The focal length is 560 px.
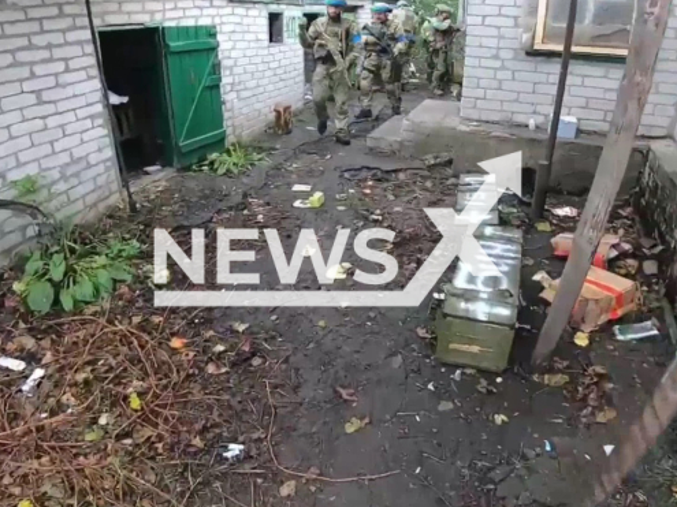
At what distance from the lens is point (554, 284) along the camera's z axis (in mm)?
4294

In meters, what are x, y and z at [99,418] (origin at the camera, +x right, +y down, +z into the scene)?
(-1.35, 0.93, 3.18)

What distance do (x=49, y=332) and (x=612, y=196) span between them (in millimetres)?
3605

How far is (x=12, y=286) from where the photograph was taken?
418cm

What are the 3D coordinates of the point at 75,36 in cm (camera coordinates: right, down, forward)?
(-238, -197, 507)

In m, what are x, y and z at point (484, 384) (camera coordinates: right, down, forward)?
(0.89, 0.80, 3.44)

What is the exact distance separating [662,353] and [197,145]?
5.71m

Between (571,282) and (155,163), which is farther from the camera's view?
(155,163)

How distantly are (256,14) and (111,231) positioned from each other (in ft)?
16.3

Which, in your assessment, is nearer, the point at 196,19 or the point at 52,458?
the point at 52,458

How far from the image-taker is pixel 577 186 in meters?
6.03

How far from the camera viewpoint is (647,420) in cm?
166

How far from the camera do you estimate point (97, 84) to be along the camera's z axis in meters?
5.39

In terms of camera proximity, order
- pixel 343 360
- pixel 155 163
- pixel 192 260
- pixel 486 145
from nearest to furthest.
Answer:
pixel 343 360
pixel 192 260
pixel 486 145
pixel 155 163

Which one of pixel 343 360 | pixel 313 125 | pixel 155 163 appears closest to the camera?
pixel 343 360

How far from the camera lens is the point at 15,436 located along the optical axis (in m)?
3.04

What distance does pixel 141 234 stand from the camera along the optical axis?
5.21 meters

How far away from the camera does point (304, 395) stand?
3.39 m

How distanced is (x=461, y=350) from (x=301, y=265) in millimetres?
1757

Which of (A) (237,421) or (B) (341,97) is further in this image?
(B) (341,97)

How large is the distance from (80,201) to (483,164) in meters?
4.20

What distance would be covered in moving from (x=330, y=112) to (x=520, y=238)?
20.4ft

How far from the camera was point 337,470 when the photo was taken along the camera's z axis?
2.90 metres
